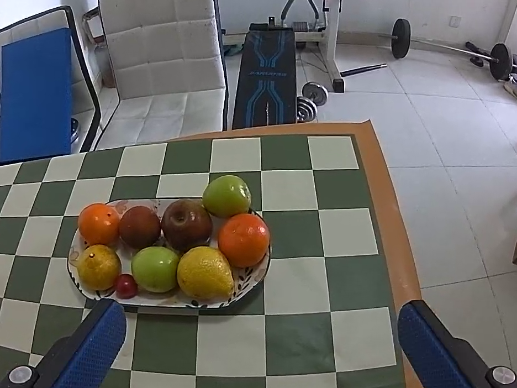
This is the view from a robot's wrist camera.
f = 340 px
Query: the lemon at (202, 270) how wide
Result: 5.9 cm
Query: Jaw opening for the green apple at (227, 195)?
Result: 6.1 cm
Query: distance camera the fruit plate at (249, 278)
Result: 40.2 cm
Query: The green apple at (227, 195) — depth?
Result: 41.3 cm
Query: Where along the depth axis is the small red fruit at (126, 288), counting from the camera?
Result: 37.9 cm
